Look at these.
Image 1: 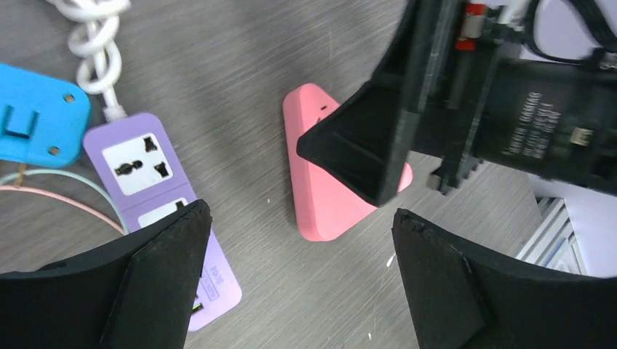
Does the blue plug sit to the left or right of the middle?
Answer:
left
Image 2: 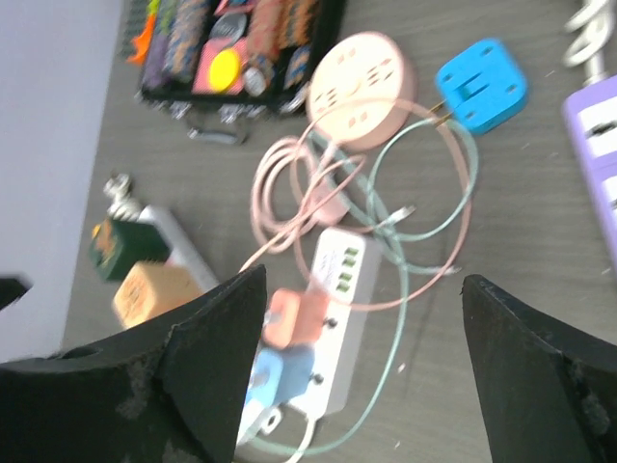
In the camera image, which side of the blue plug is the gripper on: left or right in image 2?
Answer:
left
